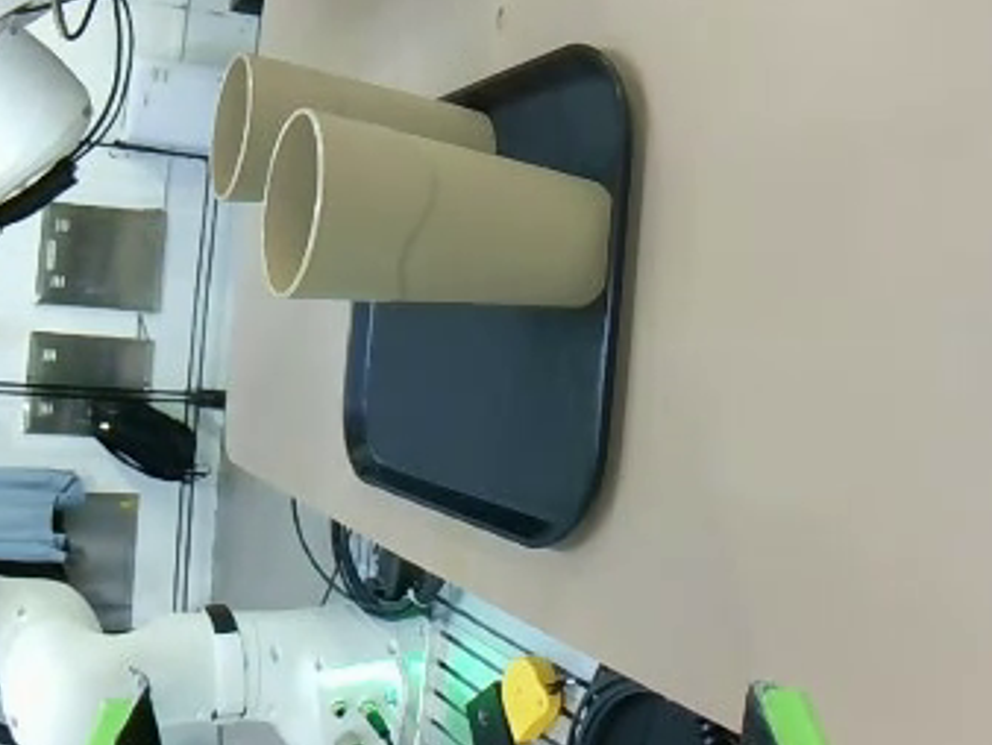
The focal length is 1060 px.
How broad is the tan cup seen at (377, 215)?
About 71 mm across.

